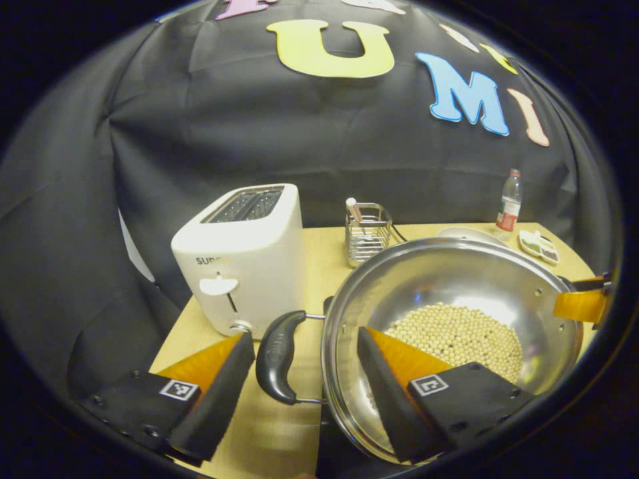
[INFO] distance from the surface at (145, 213) to the surface at (147, 227) (cm): 5.2
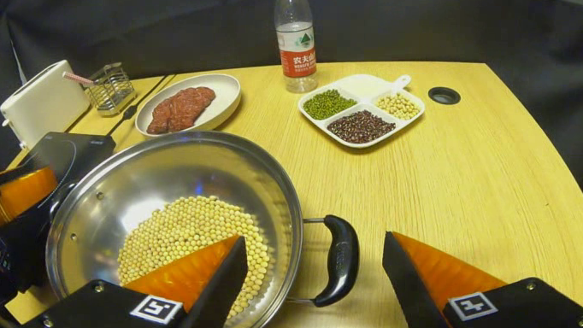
[INFO] distance from the surface at (157, 61) to the surface at (437, 222) (cm): 71.1
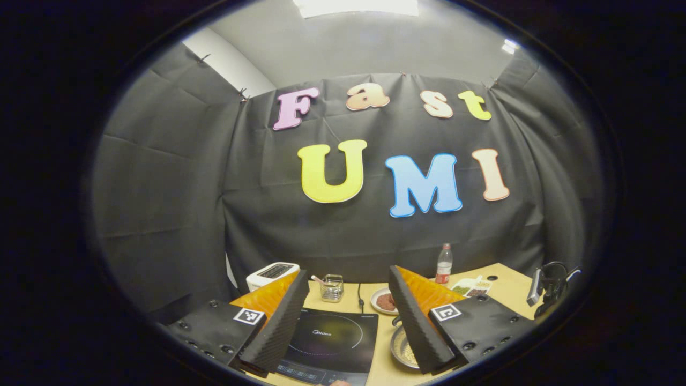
[INFO] distance from the surface at (341, 273) to the surface at (290, 127) (cm): 92.4
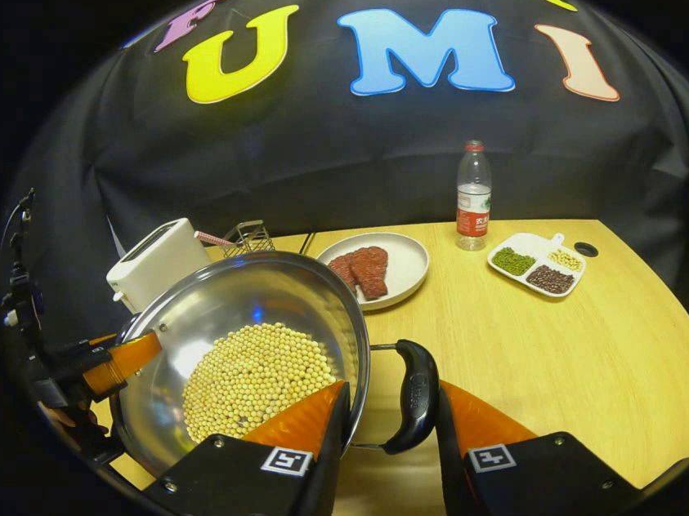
[INFO] distance from the surface at (391, 139) to the surface at (355, 471) (cm): 60.3
